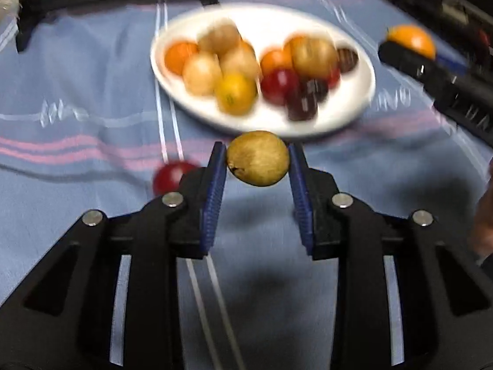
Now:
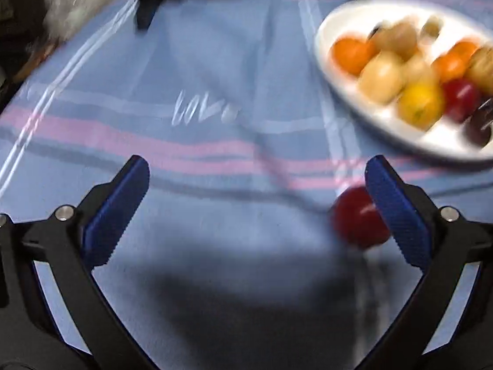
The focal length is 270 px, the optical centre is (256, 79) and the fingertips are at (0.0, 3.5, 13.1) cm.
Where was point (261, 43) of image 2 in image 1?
[112, 53]
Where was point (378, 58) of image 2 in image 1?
[196, 58]
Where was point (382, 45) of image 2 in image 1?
[201, 47]
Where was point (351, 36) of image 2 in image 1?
[180, 40]
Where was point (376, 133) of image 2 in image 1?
[199, 120]
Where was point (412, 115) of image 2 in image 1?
[226, 103]
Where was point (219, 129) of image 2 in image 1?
[72, 127]
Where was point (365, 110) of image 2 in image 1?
[188, 102]
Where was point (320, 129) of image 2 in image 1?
[151, 121]
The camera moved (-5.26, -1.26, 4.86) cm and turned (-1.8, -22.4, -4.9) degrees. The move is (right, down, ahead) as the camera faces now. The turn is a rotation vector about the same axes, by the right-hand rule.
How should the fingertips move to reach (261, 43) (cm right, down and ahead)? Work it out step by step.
In image 1: (112, 53)
Lens distortion: too large to triangulate
Depth by eye ≈ 29.7 cm
Right of the camera = (x − centre x) × depth / focal length = (261 − 256) × 29.7 / 270 = 0.6 cm
Down from the camera = (y − centre y) × depth / focal length = (43 − 79) × 29.7 / 270 = -4.0 cm
From the fingertips = (right, down, depth) − fingertips = (0.6, -4.0, 29.7) − (0.0, 3.5, 13.1) = (0.6, -7.5, 16.6) cm
Would closing now pinch that exact spot? no
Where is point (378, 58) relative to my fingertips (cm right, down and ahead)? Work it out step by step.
In image 1: (196, 58)
Lens distortion: too large to triangulate
Depth by eye ≈ 20.6 cm
Right of the camera ≈ 10.1 cm
Down from the camera ≈ -1.8 cm
From the fingertips = (right, down, depth) − fingertips = (10.1, -1.8, 20.6) − (0.0, 3.5, 13.1) = (10.1, -5.3, 7.5) cm
Would closing now pinch that exact spot? no
